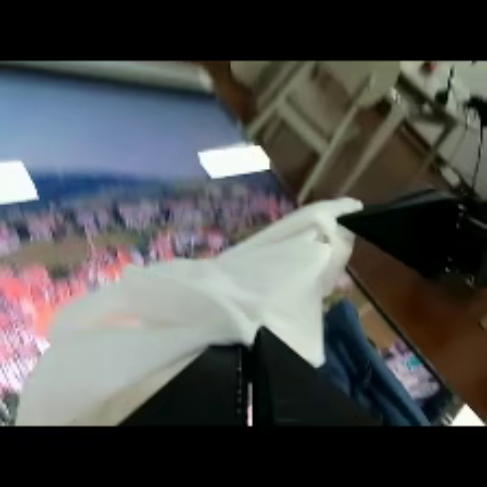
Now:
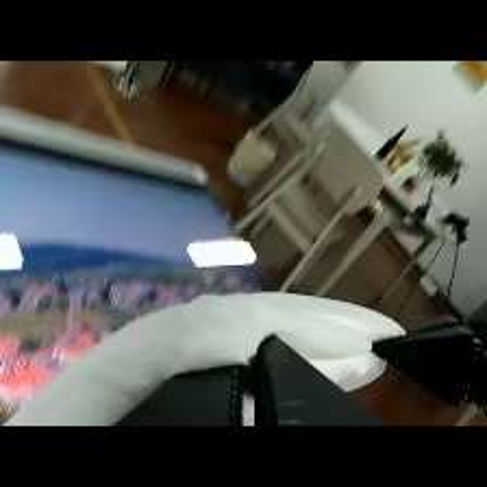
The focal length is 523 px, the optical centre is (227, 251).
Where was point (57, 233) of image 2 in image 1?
[62, 157]
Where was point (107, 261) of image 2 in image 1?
[117, 182]
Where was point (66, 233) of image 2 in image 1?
[71, 156]
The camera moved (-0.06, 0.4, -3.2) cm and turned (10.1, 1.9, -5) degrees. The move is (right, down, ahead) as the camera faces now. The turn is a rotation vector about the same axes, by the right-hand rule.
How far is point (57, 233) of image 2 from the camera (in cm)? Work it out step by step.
Same point in image 1: (62, 157)
Lens distortion: small
Corrected for the turn = (62, 157) rotated by (-10.1, -1.9, 5) degrees = (51, 235)
Shift in x = 51 − 57 = -6 px, too small to triangulate
Depth ≈ 92.1 cm
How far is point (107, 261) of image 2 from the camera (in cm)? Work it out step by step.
Same point in image 1: (117, 182)
Lens distortion: small
Corrected for the turn = (117, 182) rotated by (-10.1, -1.9, 5) degrees = (102, 264)
Shift in x = 102 − 107 = -5 px, too small to triangulate
Depth ≈ 94.8 cm
